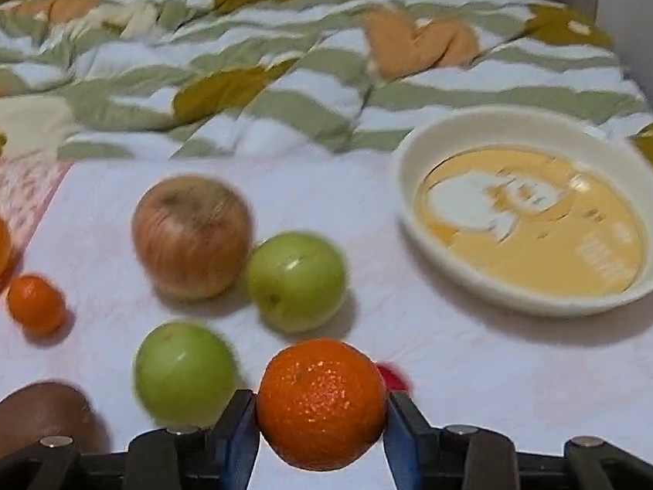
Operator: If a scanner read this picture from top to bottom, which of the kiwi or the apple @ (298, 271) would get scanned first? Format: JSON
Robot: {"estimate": "the apple"}
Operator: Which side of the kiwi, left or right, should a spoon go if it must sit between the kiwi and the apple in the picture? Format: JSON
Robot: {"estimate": "right"}
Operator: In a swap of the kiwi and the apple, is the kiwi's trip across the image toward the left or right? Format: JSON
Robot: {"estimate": "right"}
